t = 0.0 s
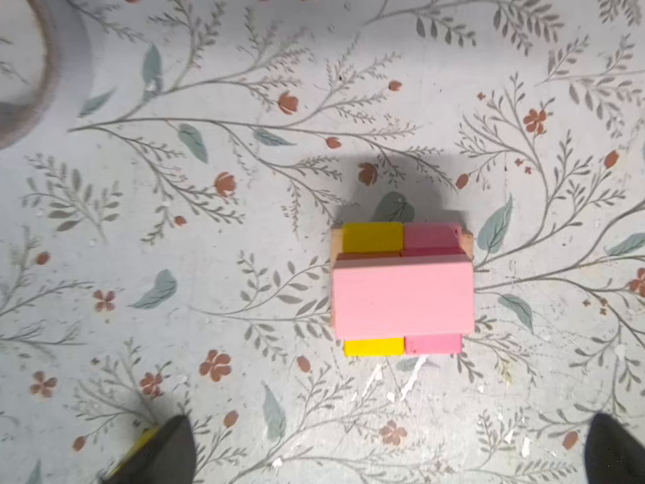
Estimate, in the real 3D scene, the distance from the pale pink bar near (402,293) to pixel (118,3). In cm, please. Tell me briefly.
It comes to 20.5 cm.
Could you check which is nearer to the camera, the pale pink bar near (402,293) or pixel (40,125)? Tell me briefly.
The pale pink bar near (402,293) is nearer the lens.
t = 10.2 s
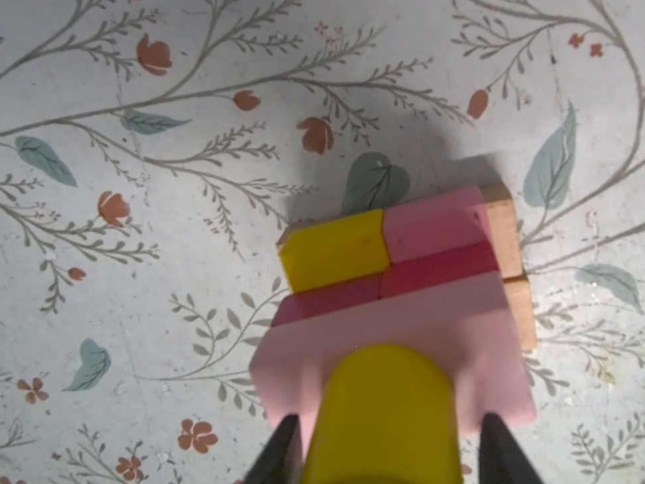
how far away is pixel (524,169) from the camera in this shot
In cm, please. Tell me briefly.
Roughly 13.6 cm from the viewpoint.
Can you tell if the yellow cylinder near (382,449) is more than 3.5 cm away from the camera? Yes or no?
Yes.
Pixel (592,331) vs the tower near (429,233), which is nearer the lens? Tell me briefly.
The tower near (429,233) is closer.
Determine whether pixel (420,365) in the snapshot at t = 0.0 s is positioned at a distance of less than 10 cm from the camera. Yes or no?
No.
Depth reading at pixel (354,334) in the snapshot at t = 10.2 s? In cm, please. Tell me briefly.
I'd say 10.3 cm.
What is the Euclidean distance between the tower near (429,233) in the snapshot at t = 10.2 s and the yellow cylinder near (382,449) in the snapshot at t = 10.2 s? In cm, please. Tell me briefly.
They're about 5.8 cm apart.
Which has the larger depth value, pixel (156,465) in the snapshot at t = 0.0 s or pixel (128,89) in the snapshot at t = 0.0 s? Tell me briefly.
That would be pixel (128,89) in the snapshot at t = 0.0 s.
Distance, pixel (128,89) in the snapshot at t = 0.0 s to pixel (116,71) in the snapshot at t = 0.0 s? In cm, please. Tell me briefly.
Approximately 1.1 cm.
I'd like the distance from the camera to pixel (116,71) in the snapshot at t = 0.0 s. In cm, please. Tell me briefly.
25.0 cm, roughly.
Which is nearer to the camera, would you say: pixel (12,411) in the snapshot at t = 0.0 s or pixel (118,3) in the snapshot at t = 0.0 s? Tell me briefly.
Looks like pixel (118,3) in the snapshot at t = 0.0 s.
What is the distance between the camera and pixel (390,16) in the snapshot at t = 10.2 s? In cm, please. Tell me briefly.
12.7 cm or so.
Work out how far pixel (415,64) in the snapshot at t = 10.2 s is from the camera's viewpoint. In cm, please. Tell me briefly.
13.1 cm or so.
